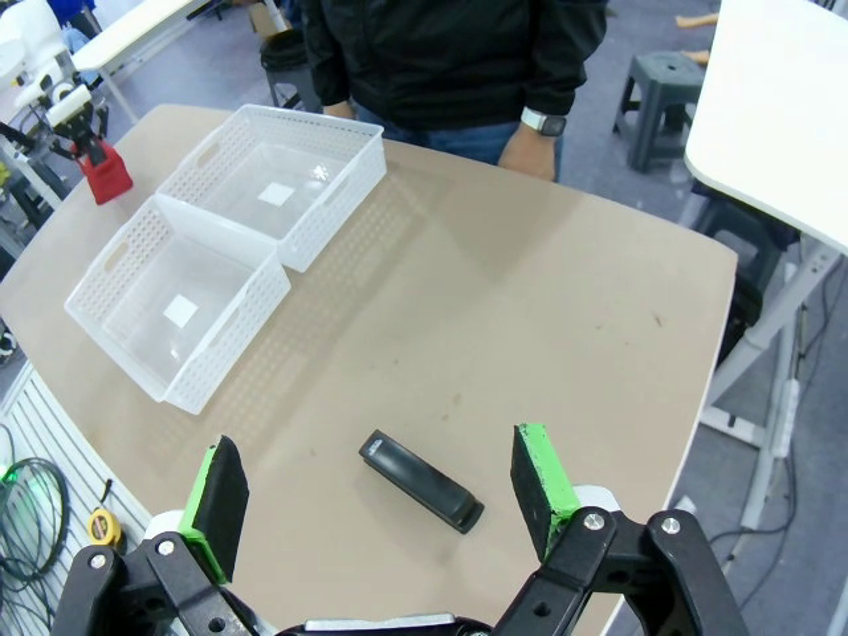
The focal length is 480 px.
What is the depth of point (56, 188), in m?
2.21
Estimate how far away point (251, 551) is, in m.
0.41
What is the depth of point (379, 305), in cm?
53.2
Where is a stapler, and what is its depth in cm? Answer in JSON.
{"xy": [418, 480], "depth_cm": 39.0}
